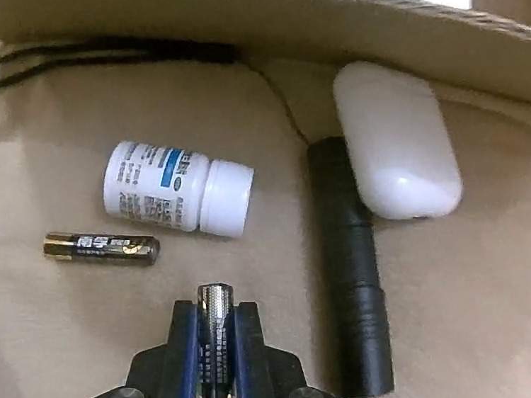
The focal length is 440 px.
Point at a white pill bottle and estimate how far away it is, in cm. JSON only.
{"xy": [167, 185], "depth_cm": 14.7}
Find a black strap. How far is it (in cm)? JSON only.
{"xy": [96, 52], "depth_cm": 18.0}
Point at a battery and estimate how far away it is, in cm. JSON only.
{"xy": [64, 246], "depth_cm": 15.8}
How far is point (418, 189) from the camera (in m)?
0.131
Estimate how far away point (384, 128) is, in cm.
13.3
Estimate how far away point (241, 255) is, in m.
0.153
